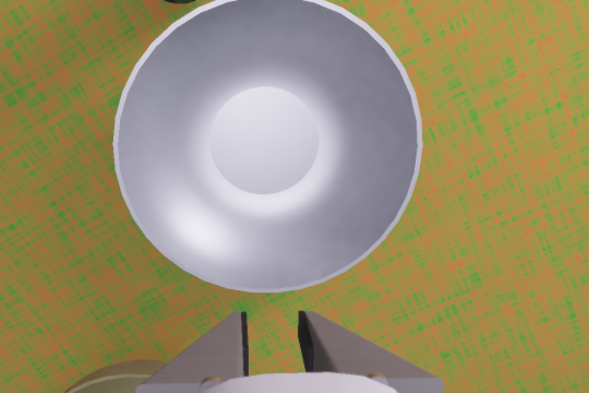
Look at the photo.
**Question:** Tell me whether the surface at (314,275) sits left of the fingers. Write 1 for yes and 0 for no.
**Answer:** 0

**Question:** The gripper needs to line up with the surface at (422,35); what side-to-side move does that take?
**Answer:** For the fingers to line up with the surface at (422,35), the hand should shift 11.5 centimeters right.

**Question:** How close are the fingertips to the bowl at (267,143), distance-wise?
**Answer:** Distance from the fingertips to the bowl at (267,143): 19.4 centimeters.

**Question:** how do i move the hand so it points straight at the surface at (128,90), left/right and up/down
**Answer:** Getting the TCP in line with the surface at (128,90) takes 7.5 centimeters left and 6.0 centimeters up.

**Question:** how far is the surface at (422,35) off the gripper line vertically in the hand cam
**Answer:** The vertical component of the surface at (422,35)'s offset from the gripper axis, in the wrist image, is 9.1 centimeters up.

